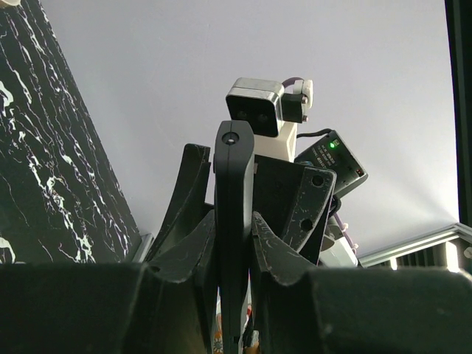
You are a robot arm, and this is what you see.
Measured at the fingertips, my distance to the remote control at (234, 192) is 5.7 centimeters.
